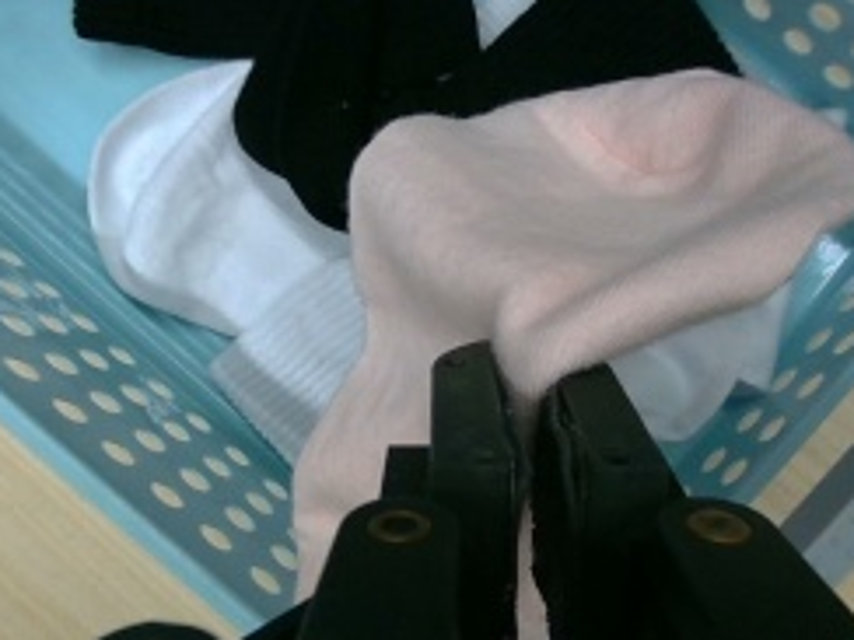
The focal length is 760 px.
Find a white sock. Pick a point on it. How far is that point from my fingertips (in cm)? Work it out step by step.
Where the fingertips would meet: pixel (507, 404), depth ≈ 11.2 cm
White sock: pixel (208, 232), depth ≈ 23.4 cm
Ahead = object depth - fingertip depth = 23.4 - 11.2 = 12.2 cm
Right of the fingertips ≈ -8.2 cm
Down from the fingertips ≈ -4.6 cm
Distance = √(ahead² + right² + down²) = √(12.2² + (-8.2)² + (-4.6)²) = 15.4 cm
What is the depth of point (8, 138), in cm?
24.3
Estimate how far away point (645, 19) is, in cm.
20.0
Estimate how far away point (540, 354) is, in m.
0.102
